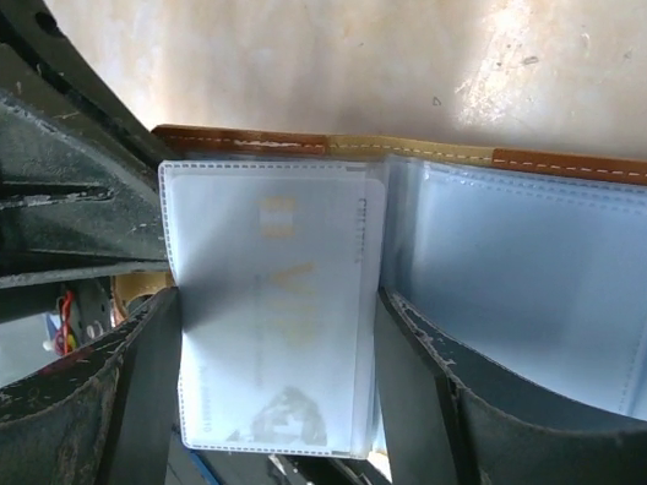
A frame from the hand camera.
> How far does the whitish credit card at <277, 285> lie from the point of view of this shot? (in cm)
14.0 centimetres
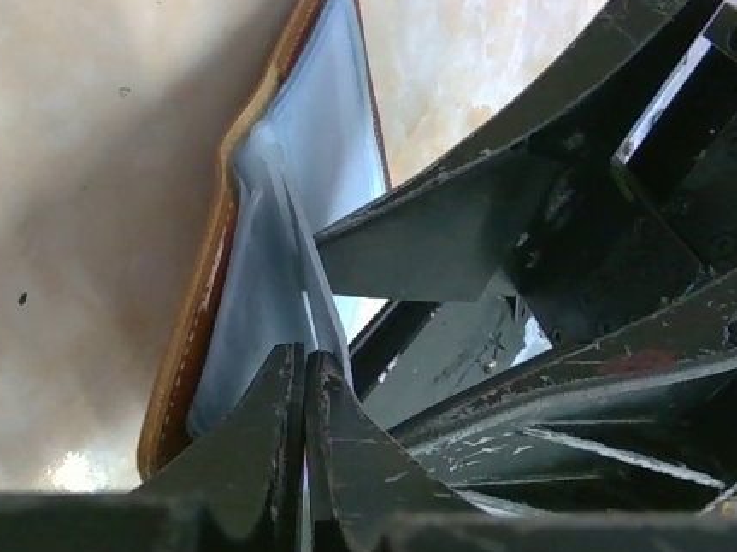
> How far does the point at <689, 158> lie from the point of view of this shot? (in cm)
19.1 centimetres
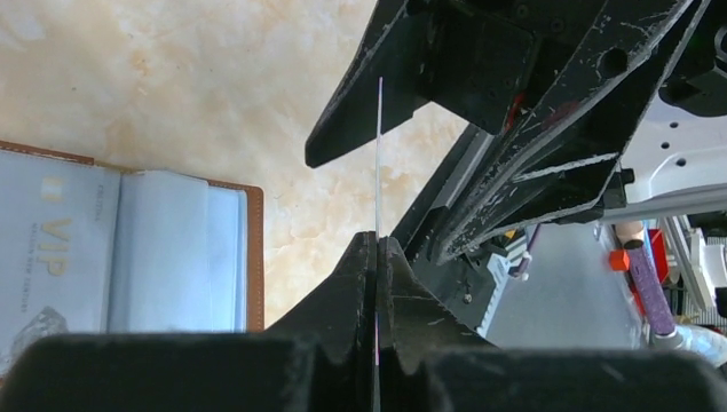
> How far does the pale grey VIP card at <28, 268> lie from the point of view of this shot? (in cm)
21.8 centimetres
